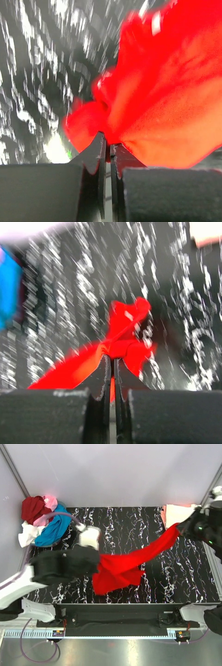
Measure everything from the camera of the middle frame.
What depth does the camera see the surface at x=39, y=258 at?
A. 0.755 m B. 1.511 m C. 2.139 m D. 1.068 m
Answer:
A
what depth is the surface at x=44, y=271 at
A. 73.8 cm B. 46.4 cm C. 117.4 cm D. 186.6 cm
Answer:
A
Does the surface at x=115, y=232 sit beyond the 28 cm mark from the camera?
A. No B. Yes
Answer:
B
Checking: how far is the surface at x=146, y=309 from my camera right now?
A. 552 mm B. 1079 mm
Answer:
A
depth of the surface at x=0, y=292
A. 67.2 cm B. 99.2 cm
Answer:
A
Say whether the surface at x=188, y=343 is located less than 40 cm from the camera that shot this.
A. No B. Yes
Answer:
A
